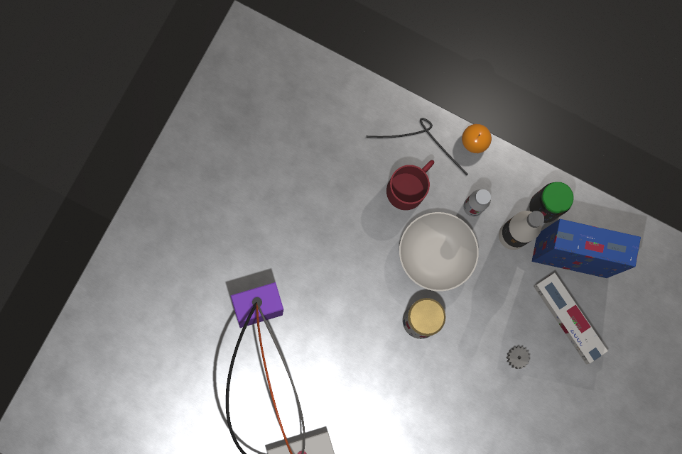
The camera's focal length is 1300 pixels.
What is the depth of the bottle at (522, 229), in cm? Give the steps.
Physical size ≈ 5.8 cm
Edges: (514, 216), (530, 241)
Size in pixels = √((530 - 514)² + (241 - 216)²) = 30 px
Depth = focal length × physical size / size in pixels = 1300 × 5.8 / 30 = 251.3 cm
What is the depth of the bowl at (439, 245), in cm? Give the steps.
Physical size ≈ 16.0 cm
Edges: (439, 212), (439, 291)
Size in pixels = 291 - 212 = 79 px
Depth = focal length × physical size / size in pixels = 1300 × 16.0 / 79 = 263.3 cm
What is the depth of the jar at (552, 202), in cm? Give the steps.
Physical size ≈ 6.6 cm
Edges: (541, 188), (562, 214)
Size in pixels = √((562 - 541)² + (214 - 188)²) = 33 px
Depth = focal length × physical size / size in pixels = 1300 × 6.6 / 33 = 260.0 cm
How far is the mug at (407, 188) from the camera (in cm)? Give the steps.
Physical size ≈ 9.4 cm
Edges: (404, 209), (412, 165)
Size in pixels = √((412 - 404)² + (209 - 165)²) = 45 px
Depth = focal length × physical size / size in pixels = 1300 × 9.4 / 45 = 271.6 cm
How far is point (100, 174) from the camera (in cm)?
341.3
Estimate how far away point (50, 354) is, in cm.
258.2
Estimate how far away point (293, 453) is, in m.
2.491
